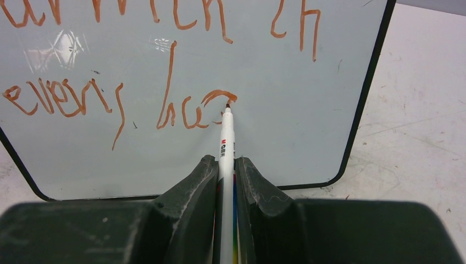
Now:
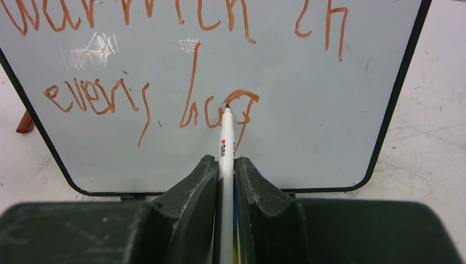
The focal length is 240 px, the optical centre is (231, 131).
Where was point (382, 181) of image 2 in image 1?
[355, 176]
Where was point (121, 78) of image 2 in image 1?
[92, 79]
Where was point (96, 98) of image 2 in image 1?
[64, 100]
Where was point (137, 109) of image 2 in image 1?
[110, 110]
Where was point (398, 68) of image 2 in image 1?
[367, 68]
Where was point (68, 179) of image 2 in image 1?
[34, 187]
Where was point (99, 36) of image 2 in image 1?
[66, 34]
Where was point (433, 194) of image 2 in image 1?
[400, 186]
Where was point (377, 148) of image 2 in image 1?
[349, 144]
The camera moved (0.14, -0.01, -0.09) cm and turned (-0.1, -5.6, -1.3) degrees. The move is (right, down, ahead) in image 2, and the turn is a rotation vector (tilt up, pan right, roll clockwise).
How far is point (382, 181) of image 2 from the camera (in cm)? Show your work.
Match in image 1: (355, 176)
Lens distortion: small
Corrected for the turn = (355, 176) rotated by (0.1, 5.6, 1.3) degrees = (385, 181)
Disparity in x = 385 - 382 = 3 px, too small to triangulate
Depth by eye ≈ 25.8 cm
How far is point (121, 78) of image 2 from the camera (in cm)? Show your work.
Match in image 1: (92, 79)
Lens distortion: small
Corrected for the turn = (92, 79) rotated by (0.1, 5.6, 1.3) degrees = (123, 78)
Disparity in x = 123 - 121 = 2 px, too small to triangulate
Depth by eye ≈ 18.0 cm
